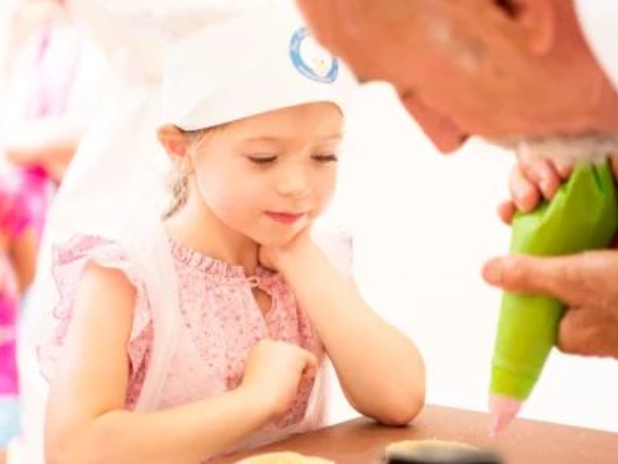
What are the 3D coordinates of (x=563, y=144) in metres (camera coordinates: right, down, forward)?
(0.19, -0.06, 0.74)

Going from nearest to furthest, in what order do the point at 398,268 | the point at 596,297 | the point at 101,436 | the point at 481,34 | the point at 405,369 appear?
the point at 481,34 < the point at 596,297 < the point at 101,436 < the point at 405,369 < the point at 398,268

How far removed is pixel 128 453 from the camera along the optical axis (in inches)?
48.8

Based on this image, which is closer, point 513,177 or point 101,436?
point 513,177

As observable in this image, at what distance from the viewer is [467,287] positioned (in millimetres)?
2239

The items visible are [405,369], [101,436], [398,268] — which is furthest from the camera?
[398,268]

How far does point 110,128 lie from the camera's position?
1.74m

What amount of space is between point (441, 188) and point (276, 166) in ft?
3.07

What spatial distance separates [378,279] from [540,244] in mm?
1407

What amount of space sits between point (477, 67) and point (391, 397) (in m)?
0.83

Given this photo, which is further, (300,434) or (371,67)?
(300,434)

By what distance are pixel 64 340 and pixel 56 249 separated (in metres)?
0.14

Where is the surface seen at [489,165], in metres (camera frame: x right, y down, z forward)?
(0.40, -0.15, 2.20)

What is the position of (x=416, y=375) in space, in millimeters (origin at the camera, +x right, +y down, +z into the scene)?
(158, 210, 1478)

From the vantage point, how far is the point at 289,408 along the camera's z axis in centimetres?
149

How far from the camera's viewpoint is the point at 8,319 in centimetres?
262

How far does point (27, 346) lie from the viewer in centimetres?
216

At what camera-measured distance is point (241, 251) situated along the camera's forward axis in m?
1.56

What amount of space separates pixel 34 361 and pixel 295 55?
111 centimetres

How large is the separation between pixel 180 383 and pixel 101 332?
0.16m

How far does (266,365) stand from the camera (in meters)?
1.36

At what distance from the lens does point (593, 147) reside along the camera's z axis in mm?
743

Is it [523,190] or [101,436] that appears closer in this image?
[523,190]
